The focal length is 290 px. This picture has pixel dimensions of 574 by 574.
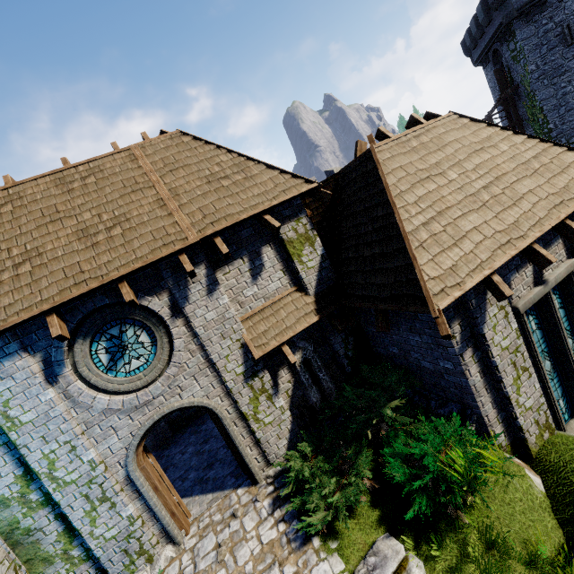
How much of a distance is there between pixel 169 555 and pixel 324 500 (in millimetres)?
3766

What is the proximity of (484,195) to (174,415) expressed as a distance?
41.7ft

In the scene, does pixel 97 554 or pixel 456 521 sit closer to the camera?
pixel 456 521

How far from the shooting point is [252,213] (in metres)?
6.71

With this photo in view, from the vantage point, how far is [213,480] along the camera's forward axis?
7.99 metres

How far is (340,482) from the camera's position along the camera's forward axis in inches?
235

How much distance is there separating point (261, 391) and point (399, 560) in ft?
12.9

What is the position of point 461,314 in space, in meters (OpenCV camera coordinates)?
(3.44, 0.54, 5.65)

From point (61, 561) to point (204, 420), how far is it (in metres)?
5.91

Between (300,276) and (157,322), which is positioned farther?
(300,276)

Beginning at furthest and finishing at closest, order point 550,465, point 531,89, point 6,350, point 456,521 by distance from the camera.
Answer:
point 531,89 → point 550,465 → point 6,350 → point 456,521

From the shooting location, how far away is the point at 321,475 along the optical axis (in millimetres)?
5867

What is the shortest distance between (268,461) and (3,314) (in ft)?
21.3

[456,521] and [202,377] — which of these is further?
[202,377]

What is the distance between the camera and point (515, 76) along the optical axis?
2580cm

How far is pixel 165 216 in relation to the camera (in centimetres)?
662

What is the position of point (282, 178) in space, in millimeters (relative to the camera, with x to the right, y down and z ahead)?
(-127, -2803, 7383)

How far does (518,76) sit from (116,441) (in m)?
37.6

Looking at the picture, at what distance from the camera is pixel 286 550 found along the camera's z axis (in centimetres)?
551

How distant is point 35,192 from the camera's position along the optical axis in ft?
22.2

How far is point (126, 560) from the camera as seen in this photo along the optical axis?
6.07 m

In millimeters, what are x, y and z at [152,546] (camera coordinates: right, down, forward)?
(-2918, 5651, 6246)

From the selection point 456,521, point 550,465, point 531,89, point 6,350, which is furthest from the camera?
point 531,89
